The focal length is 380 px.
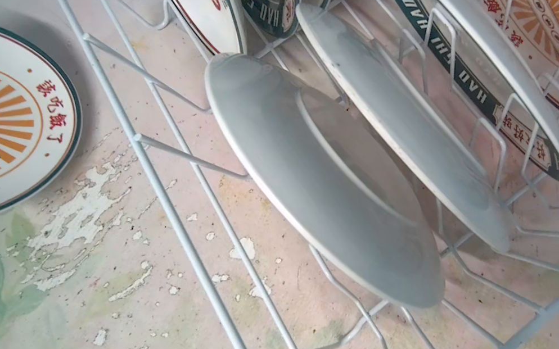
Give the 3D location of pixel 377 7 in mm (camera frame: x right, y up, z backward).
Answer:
(97, 152, -367)

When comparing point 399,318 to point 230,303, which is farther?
point 230,303

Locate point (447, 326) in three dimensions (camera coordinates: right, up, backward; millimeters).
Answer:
(124, -106, -255)

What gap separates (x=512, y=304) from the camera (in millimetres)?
244

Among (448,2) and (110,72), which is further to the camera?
(110,72)

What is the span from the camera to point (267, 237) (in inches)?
12.89

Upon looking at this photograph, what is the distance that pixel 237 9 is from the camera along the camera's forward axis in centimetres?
26.6

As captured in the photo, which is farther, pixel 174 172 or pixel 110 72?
pixel 110 72

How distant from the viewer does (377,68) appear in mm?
170

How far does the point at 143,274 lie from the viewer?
0.354 m

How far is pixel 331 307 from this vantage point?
11.44 inches

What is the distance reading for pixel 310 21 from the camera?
18.3 cm

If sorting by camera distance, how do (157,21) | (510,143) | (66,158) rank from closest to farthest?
(510,143), (66,158), (157,21)

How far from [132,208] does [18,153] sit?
0.391 feet

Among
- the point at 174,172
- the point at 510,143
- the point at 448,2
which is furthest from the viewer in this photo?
the point at 174,172

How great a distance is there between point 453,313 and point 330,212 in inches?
6.72

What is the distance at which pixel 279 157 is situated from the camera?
157 millimetres

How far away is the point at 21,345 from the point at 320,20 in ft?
1.139

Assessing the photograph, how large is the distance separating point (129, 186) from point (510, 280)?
33.4cm

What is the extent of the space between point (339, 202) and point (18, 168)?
0.361 metres

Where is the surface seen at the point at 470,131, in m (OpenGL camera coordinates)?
(0.162, 0.035, -0.297)

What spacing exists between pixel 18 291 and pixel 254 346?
0.694 ft

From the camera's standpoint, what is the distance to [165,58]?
16.77 inches
